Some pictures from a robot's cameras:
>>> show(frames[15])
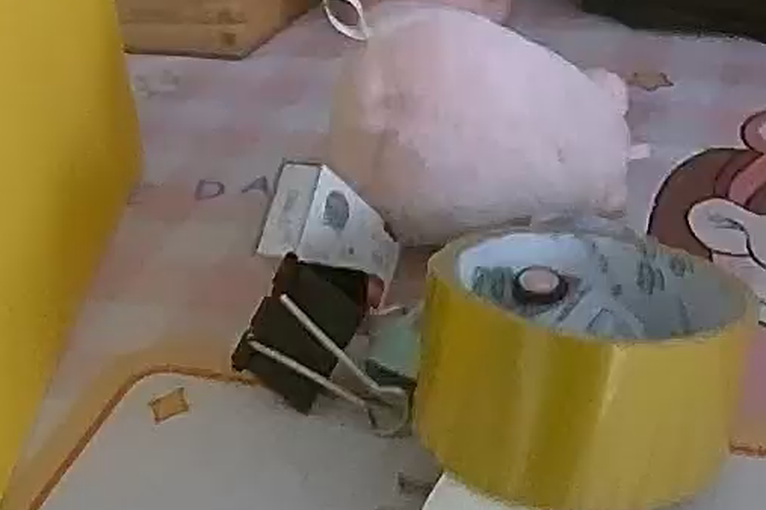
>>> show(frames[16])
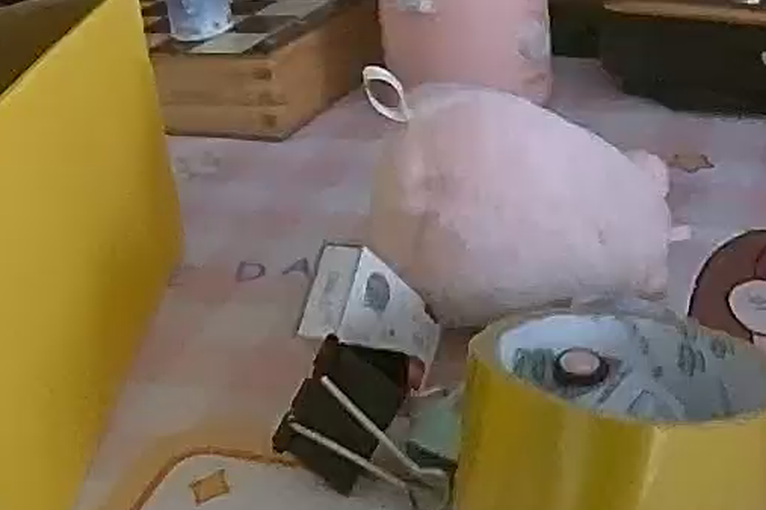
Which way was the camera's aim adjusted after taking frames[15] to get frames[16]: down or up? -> up
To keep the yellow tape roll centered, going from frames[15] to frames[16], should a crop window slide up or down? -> down
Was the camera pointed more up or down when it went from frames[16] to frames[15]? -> down
